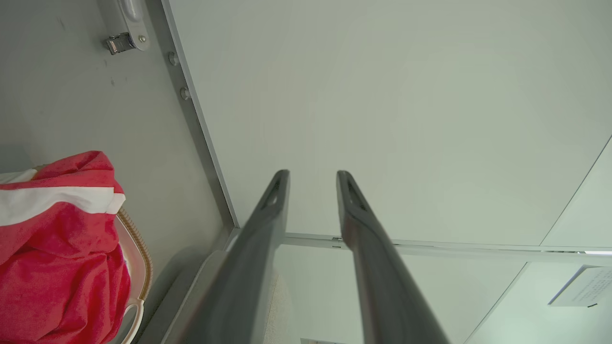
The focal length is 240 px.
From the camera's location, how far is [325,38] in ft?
1.747

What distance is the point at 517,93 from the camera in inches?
20.72

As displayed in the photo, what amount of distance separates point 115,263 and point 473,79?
0.806 m

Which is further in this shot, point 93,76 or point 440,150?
point 440,150

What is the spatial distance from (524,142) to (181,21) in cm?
91.1

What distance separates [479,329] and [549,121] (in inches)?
45.63

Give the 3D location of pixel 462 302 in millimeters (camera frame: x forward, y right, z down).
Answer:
(1038, 700, 632)

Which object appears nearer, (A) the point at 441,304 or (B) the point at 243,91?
(B) the point at 243,91

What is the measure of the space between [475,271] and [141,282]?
1096 millimetres

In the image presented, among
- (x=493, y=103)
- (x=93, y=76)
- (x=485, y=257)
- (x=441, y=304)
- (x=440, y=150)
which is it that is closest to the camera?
(x=93, y=76)

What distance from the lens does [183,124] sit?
2.391 ft

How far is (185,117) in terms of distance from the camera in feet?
2.403

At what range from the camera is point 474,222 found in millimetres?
772

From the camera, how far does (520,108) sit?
54.2cm

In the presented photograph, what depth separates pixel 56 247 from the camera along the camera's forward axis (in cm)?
27.7

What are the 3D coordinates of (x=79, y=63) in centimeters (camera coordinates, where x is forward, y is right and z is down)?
(41.9, -43.4, -19.1)

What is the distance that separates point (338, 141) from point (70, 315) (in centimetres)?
62.6

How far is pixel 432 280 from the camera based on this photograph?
38.59 inches

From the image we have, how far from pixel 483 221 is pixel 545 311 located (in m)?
0.723

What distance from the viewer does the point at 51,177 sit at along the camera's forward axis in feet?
0.781

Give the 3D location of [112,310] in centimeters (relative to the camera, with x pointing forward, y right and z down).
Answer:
(36.5, -32.2, 24.1)

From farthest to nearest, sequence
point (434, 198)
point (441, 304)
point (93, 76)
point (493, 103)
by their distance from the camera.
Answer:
point (441, 304)
point (434, 198)
point (493, 103)
point (93, 76)
